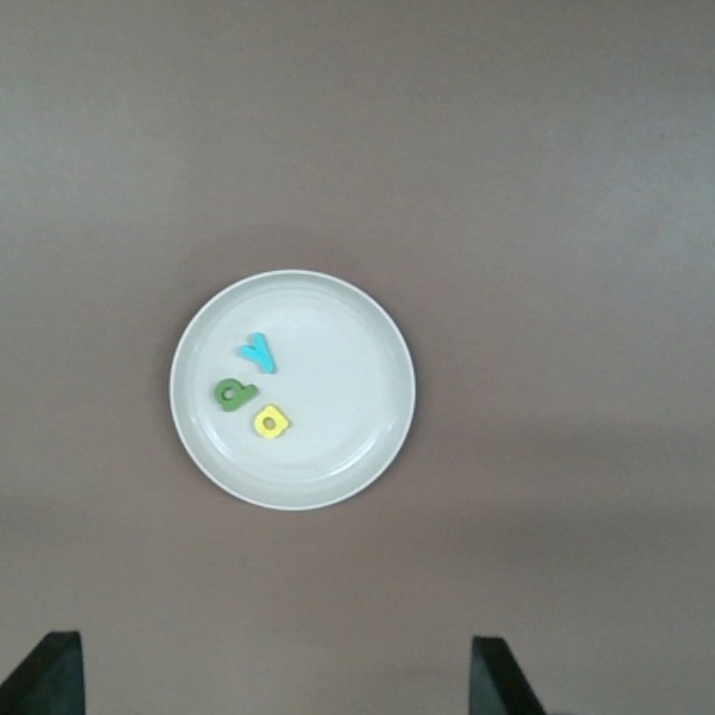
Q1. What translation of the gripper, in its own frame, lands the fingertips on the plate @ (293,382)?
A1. left: 0.5 inches; up: 1.5 inches; forward: 15.7 inches

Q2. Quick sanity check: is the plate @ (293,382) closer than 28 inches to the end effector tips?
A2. yes

